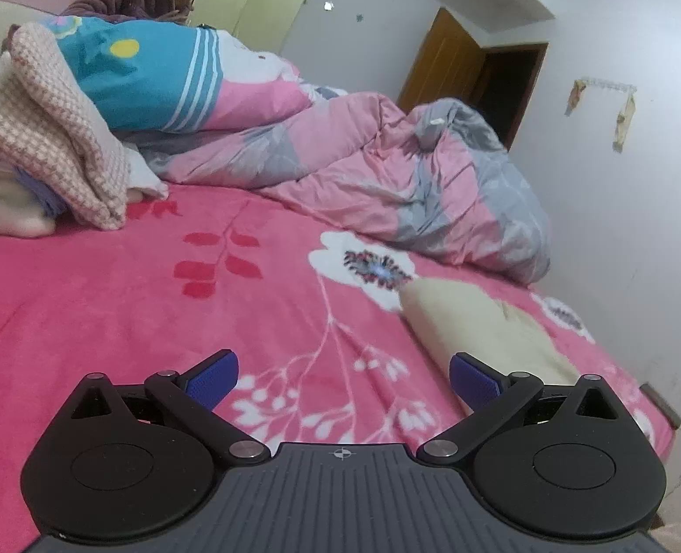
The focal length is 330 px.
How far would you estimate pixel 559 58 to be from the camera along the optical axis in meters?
1.473

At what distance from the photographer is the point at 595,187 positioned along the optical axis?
1272mm

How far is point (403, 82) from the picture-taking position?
2257mm

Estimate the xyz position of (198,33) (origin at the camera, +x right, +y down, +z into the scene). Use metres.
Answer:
(-0.279, -0.473, 0.457)

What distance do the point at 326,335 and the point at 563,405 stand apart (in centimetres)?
24.5

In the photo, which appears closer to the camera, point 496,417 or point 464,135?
point 496,417

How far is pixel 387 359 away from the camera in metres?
0.293

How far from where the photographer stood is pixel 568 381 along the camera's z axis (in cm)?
30.2

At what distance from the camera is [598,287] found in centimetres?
120.0

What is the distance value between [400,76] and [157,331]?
268.6 cm

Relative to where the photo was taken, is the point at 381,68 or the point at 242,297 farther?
the point at 381,68

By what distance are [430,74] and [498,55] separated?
31.29 inches

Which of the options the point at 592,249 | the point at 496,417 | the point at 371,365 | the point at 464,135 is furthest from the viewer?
the point at 592,249

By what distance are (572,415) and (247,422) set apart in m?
0.177

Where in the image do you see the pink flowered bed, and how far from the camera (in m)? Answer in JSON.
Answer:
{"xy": [123, 304], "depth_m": 0.212}

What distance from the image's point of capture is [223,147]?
0.545m

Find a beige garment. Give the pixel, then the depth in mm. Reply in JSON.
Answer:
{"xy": [482, 326], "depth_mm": 321}

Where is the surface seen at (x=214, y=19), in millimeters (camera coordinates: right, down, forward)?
(-816, -1647, 1478)

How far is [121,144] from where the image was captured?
1.395ft
